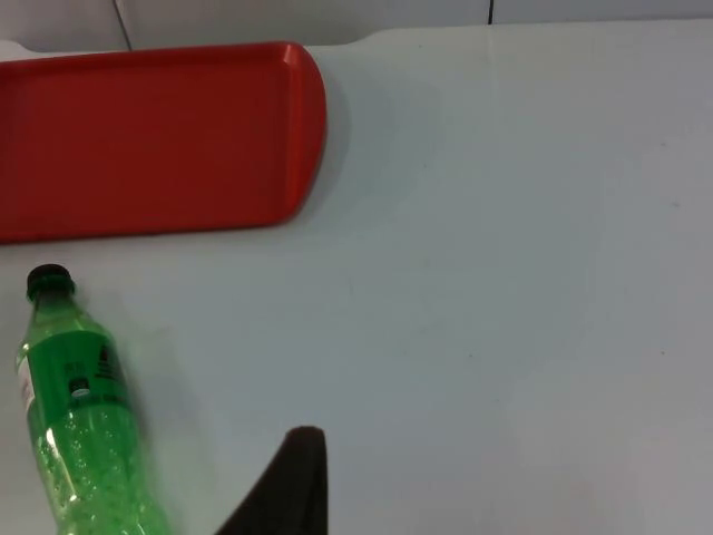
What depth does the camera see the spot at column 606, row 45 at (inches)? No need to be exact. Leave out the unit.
27

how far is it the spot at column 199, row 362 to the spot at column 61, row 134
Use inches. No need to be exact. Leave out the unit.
12

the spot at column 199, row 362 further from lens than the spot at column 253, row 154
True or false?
false

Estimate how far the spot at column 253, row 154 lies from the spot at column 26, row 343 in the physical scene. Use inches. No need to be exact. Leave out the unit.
10

